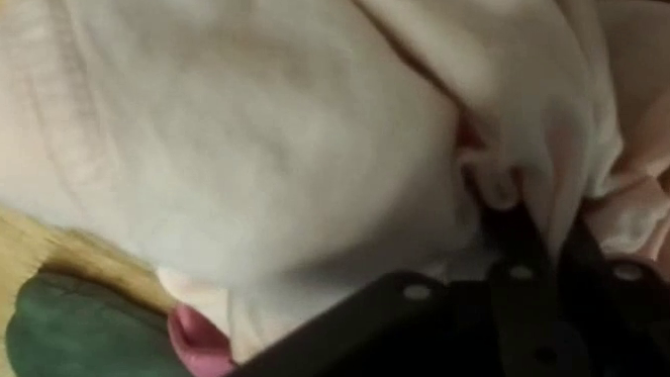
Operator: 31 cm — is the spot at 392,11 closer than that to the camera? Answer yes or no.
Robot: Yes
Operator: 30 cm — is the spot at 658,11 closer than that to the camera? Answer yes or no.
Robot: Yes
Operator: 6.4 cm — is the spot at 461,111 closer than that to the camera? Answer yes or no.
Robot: No
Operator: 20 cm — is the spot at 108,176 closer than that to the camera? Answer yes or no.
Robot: Yes
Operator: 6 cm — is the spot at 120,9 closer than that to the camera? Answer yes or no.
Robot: No
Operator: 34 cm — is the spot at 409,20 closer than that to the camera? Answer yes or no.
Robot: Yes
